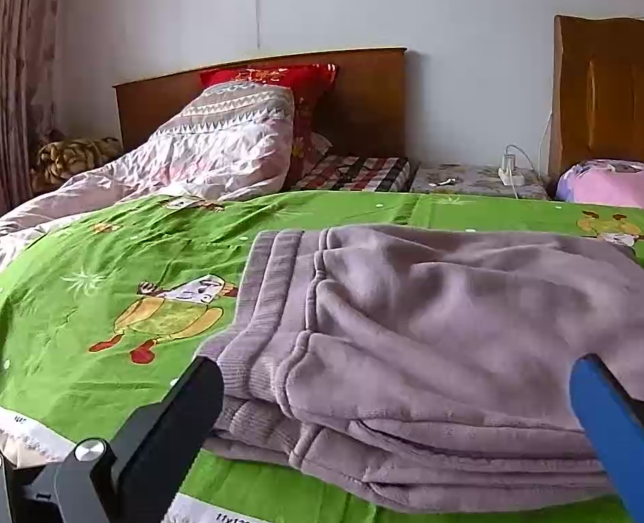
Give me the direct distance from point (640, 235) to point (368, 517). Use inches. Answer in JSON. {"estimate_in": 19.0}
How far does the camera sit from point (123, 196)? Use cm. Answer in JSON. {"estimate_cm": 131.6}
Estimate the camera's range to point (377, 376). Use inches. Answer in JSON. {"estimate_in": 7.1}
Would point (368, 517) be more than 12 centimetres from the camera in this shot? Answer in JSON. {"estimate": true}
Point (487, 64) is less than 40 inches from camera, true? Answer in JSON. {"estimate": false}
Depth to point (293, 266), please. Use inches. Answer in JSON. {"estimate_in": 11.1}
